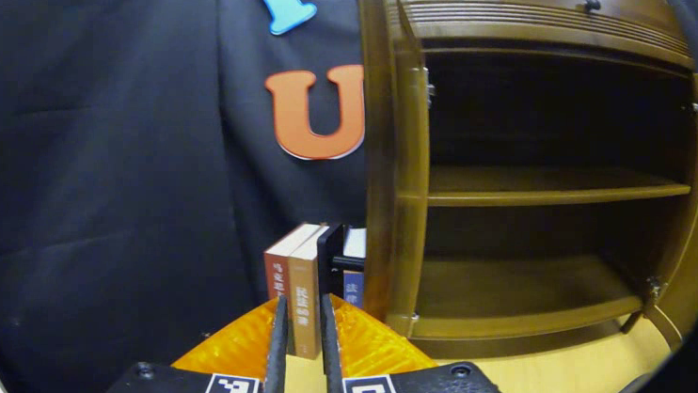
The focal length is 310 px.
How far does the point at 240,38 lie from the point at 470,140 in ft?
2.58

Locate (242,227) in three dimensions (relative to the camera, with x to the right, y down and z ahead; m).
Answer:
(-0.369, 0.127, 0.999)

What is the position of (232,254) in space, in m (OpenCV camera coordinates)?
(-0.373, 0.223, 0.916)

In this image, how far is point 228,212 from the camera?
887mm

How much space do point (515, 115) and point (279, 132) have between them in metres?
0.69

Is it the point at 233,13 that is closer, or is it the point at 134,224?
the point at 134,224

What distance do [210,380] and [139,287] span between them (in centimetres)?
76.8

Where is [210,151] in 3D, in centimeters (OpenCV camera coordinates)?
(-40.3, -14.3, 80.1)

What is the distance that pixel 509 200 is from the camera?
1.193 feet

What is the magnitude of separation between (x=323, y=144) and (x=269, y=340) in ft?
2.75

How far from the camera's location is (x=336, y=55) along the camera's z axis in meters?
0.82

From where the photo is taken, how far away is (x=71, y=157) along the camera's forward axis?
43.5 centimetres

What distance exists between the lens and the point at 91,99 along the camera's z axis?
45.1cm

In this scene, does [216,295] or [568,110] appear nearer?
[568,110]

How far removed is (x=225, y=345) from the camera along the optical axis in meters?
0.09

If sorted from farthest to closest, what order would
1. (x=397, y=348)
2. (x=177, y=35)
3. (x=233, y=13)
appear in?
(x=233, y=13), (x=177, y=35), (x=397, y=348)

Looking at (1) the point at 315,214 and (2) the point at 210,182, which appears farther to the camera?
(1) the point at 315,214

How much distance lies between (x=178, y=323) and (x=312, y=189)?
0.65 metres

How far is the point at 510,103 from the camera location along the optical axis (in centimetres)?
62.6

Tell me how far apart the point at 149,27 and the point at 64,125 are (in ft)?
1.22

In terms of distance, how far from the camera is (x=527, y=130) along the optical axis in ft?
2.11

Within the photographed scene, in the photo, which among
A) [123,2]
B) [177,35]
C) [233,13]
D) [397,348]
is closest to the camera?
[397,348]

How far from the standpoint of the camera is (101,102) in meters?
0.47
